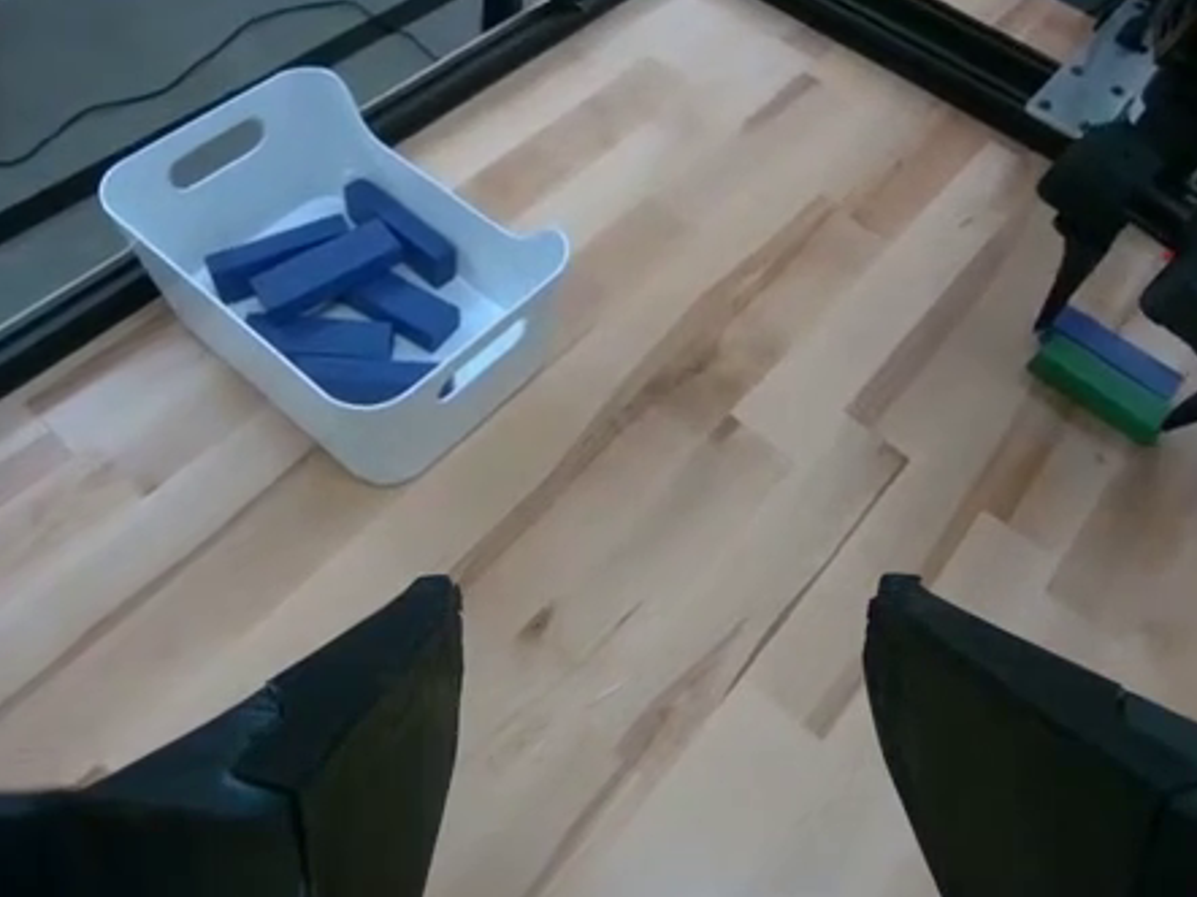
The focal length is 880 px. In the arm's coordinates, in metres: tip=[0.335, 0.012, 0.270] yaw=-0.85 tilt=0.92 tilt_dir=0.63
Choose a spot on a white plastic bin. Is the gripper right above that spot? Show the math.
White plastic bin: pixel (288, 139)
Where the gripper would land: (530, 886)
Error right in the image ≈ -0.145 m
Error up in the image ≈ 0.354 m
Image right, in the arm's axes = (cos(yaw), sin(yaw)) = (cos(-0.85), sin(-0.85)) = (0.660, -0.751)
Image up, in the arm's axes = (-sin(yaw), cos(yaw)) = (0.751, 0.660)
Move = error right × image right + error up × image up = -0.145 × (0.660, -0.751) + 0.354 × (0.751, 0.660) = (0.170, 0.343) m
Goal = tip + move = (0.335, 0.012) + (0.170, 0.343) = (0.505, 0.355) m
Distance to move = √(0.170² + 0.343²) = 0.383 m
Lined up (within 0.02 m)? 0.383 ≥ 0.02, so no
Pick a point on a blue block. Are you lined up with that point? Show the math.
Blue block: pixel (431, 258)
Where the gripper would land: (530, 886)
Error right in the image ≈ -0.065 m
Error up in the image ≈ 0.299 m
Image right, in the arm's axes = (cos(yaw), sin(yaw)) = (cos(-0.85), sin(-0.85)) = (0.660, -0.751)
Image up, in the arm's axes = (-sin(yaw), cos(yaw)) = (0.751, 0.660)
Move = error right × image right + error up × image up = -0.065 × (0.660, -0.751) + 0.299 × (0.751, 0.660) = (0.182, 0.246) m
Goal = tip + move = (0.335, 0.012) + (0.182, 0.246) = (0.517, 0.258) m
Distance to move = √(0.182² + 0.246²) = 0.306 m
Lined up (within 0.02 m)? 0.306 ≥ 0.02, so no
